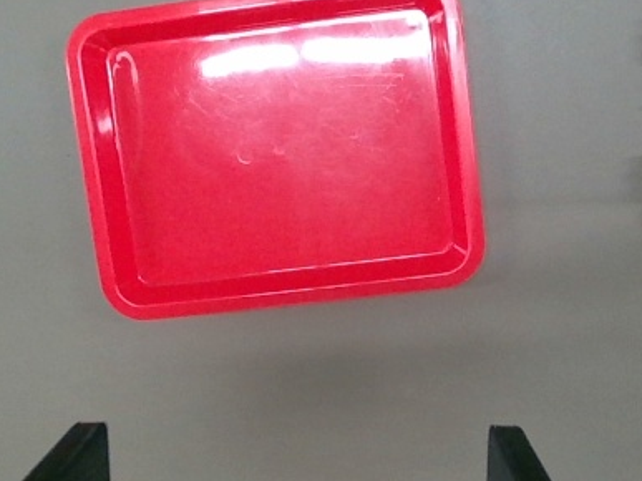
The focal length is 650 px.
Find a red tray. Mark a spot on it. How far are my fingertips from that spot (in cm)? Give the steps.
Where the fingertips would meet: pixel (299, 439), depth ≈ 16.4 cm
Red tray: pixel (276, 138), depth ≈ 56.7 cm
Ahead = object depth − fingertip depth = 56.7 − 16.4 = 40.3 cm
Right of the fingertips ≈ -4.6 cm
Down from the fingertips ≈ -11.3 cm
Distance = √(ahead² + right² + down²) = √(40.3² + (-4.6)² + (-11.3)²) = 42.1 cm
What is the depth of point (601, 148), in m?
0.558
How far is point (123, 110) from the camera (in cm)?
57.0
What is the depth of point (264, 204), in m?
0.573
